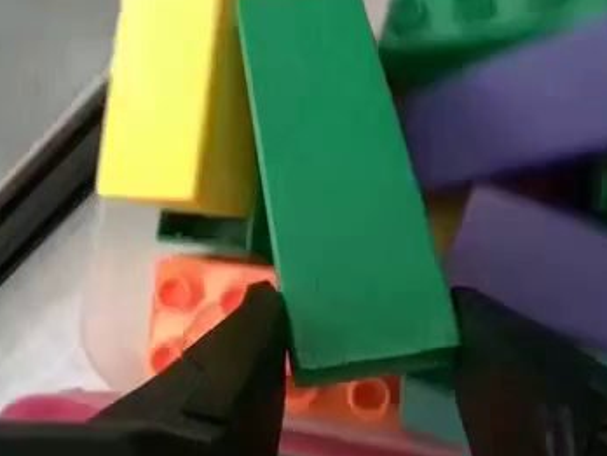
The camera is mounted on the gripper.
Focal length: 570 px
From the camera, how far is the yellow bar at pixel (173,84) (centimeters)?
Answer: 13.8 cm
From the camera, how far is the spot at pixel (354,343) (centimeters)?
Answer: 9.6 cm
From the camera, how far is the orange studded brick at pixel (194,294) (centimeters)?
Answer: 13.4 cm
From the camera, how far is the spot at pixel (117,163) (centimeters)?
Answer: 14.0 cm
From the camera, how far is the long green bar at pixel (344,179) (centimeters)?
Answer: 11.0 cm
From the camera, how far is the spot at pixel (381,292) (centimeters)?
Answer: 10.0 cm
